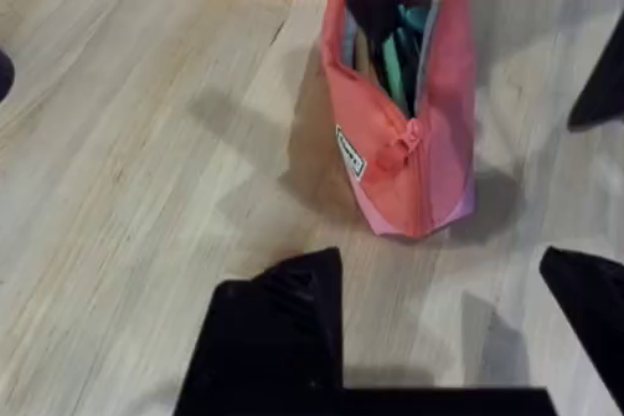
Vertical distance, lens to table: 305 millimetres
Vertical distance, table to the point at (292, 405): 223 millimetres
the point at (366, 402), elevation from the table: 226 millimetres
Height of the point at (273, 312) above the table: 202 millimetres
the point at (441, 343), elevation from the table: 0 millimetres
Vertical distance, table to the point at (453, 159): 58 millimetres
